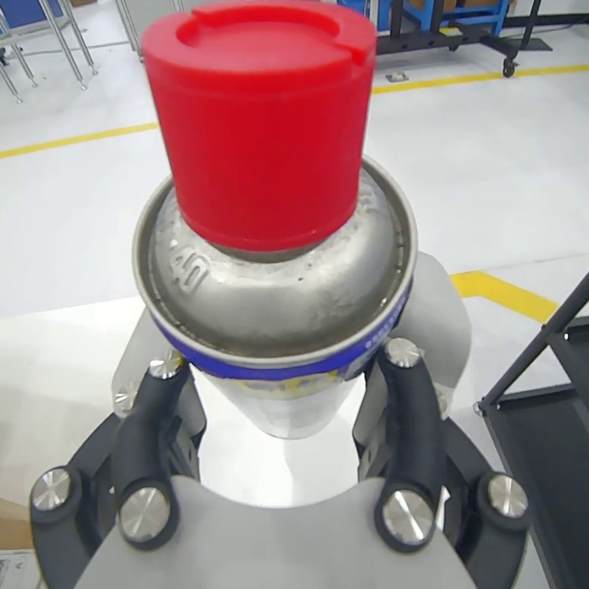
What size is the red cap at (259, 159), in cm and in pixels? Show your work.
Real size ≈ 4.1 cm
Edges: (259, 0), (259, 250)
Size in pixels = 250 − 0 = 250 px
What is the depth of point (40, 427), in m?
0.33
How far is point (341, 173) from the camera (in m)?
0.06
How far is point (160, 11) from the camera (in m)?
2.61
